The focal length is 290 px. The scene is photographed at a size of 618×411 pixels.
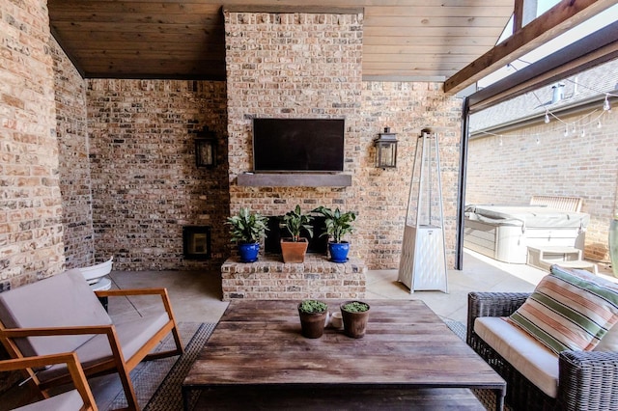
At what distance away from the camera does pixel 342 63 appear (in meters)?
3.63

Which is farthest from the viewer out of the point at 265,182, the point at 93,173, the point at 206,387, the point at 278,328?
the point at 93,173

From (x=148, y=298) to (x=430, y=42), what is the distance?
501cm

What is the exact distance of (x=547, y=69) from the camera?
2.88 metres

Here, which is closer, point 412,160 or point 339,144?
point 339,144

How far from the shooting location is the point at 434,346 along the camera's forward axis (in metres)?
1.66

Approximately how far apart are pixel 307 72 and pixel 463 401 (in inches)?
141

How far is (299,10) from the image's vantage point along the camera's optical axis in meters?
3.54

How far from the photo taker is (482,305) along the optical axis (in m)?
2.10

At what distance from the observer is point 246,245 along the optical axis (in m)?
3.48

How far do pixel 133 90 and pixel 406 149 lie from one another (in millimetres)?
4349

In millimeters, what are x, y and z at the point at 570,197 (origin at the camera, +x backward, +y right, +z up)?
(-5781, 5293, 166)

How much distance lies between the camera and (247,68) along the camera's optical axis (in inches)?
142

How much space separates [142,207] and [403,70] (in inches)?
182

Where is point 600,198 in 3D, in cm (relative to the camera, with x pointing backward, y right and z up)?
(-520, 531, 13)

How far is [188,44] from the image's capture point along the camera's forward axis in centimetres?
400

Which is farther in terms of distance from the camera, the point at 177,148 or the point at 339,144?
the point at 177,148

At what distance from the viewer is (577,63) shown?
103 inches

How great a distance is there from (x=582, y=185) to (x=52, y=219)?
319 inches

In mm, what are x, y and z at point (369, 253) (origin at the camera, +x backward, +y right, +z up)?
(-4668, 987, -782)

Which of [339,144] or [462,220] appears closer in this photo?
[339,144]

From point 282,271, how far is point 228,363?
1928 mm

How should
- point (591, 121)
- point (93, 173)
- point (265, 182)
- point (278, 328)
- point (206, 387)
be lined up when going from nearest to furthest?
point (206, 387) → point (278, 328) → point (265, 182) → point (93, 173) → point (591, 121)
